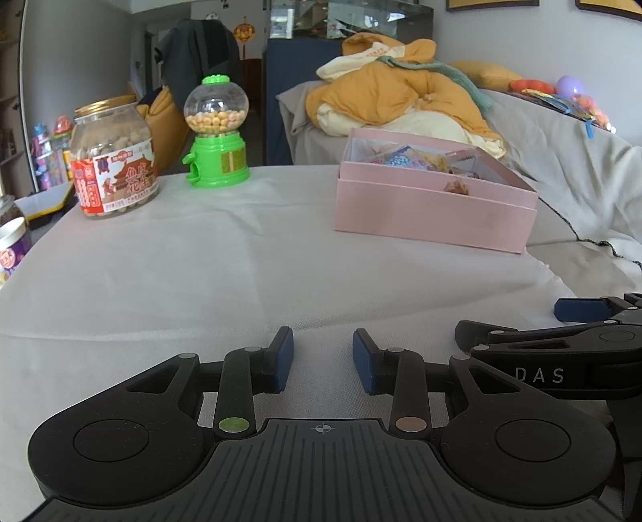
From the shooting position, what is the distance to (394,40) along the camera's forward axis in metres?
1.11

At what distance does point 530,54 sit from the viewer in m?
0.81

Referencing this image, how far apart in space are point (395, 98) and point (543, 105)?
0.54m

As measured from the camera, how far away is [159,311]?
179mm

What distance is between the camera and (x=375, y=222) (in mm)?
270

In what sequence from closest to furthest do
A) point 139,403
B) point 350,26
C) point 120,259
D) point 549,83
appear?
point 139,403, point 120,259, point 549,83, point 350,26

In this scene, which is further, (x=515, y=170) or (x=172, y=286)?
(x=515, y=170)

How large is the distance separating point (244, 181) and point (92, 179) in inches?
8.08

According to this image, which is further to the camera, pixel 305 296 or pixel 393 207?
pixel 393 207

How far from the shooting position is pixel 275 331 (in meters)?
0.17

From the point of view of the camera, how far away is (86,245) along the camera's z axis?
24.3 centimetres

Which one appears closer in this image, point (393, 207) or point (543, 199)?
point (393, 207)

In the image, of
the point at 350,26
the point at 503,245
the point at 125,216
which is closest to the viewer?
the point at 503,245

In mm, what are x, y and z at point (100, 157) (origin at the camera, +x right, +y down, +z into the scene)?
(-252, -122, 256)

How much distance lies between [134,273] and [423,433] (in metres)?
0.24

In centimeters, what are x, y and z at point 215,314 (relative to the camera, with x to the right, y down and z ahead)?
(-6.8, 3.2, 18.3)

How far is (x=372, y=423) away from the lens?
0.06 metres

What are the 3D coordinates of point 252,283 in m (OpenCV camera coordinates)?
(-0.049, 0.013, 0.211)

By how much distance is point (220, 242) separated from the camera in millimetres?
255

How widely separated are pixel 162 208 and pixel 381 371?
1.037 feet

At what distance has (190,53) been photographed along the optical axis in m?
0.99

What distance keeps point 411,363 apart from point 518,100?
1171mm

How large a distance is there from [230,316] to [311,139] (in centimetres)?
110.2
